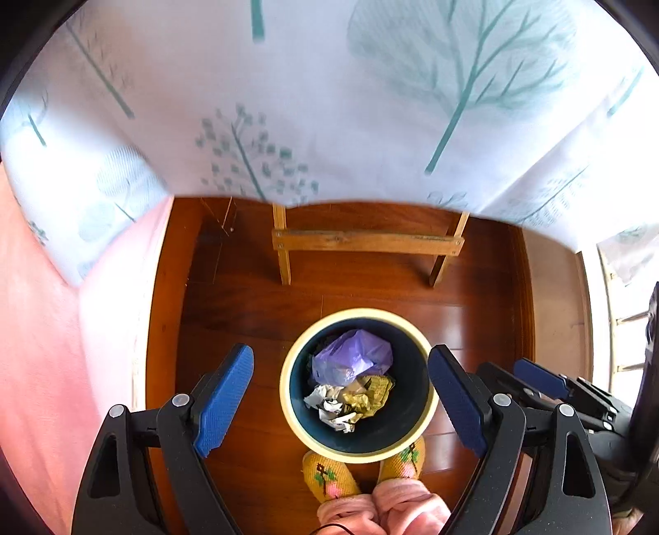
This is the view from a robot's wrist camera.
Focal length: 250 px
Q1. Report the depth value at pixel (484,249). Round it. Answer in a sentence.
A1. Pixel (484,249) sits 30in from the camera.

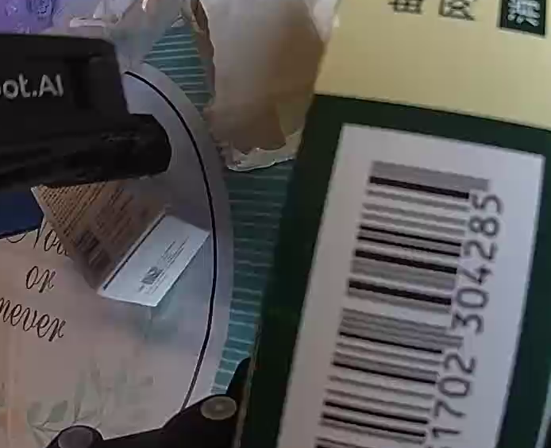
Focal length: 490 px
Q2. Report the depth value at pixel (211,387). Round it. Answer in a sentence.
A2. Pixel (211,387) sits 6in from the camera.

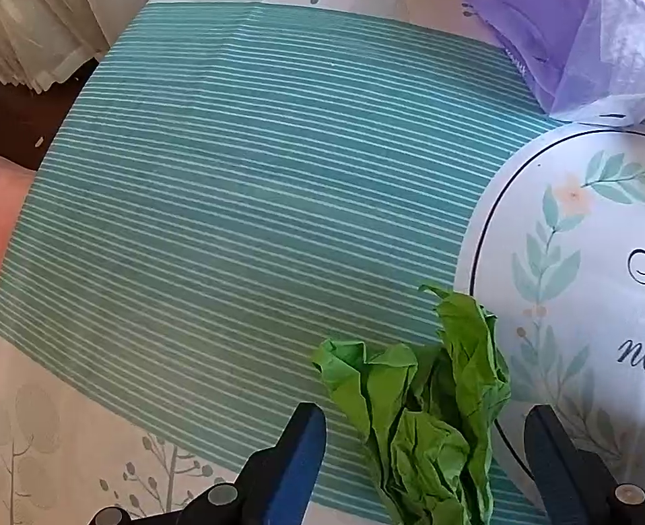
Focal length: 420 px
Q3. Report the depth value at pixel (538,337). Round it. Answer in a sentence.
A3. Pixel (538,337) sits 6in from the camera.

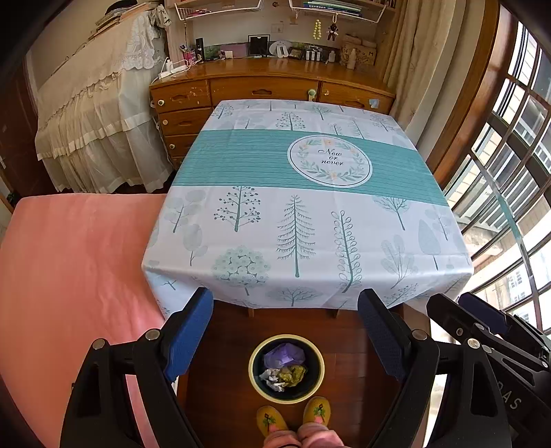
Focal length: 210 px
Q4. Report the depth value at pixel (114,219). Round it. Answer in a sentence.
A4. Pixel (114,219) sits 20in from the camera.

